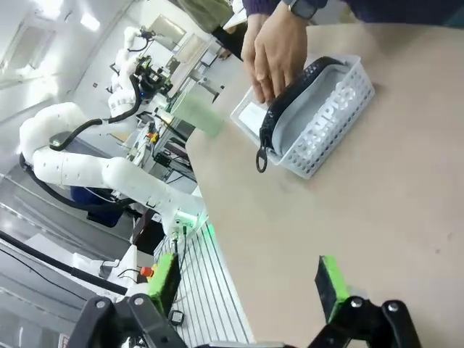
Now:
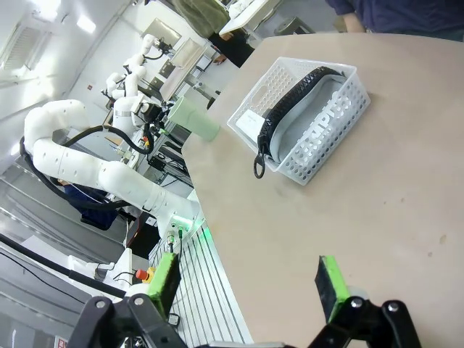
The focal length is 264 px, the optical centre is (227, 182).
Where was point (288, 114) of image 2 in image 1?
[291, 105]
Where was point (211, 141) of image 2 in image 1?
[215, 135]
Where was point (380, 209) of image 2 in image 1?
[386, 203]
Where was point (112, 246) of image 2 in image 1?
[118, 243]
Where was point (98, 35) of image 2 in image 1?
[103, 32]
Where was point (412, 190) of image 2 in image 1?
[420, 183]
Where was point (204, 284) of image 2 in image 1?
[208, 281]
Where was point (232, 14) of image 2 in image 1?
[236, 9]
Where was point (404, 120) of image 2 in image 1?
[411, 111]
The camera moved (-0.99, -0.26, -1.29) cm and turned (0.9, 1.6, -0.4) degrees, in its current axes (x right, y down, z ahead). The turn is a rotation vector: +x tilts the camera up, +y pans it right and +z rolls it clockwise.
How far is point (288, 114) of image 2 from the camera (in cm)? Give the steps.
Same point in image 1: (291, 105)
Lens distortion: small
With the camera's turn undone = (291, 105) rotated by (-0.9, -1.6, 0.4) degrees = (283, 110)
Parallax in x = 283 - 288 = -5 px, too small to triangulate
Depth: about 41.3 cm
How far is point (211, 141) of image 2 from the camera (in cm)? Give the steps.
Same point in image 1: (215, 135)
Lens distortion: small
With the camera's turn undone = (215, 135) rotated by (-0.9, -1.6, 0.4) degrees = (208, 139)
Parallax in x = 208 - 211 = -3 px, too small to triangulate
Depth: about 93.7 cm
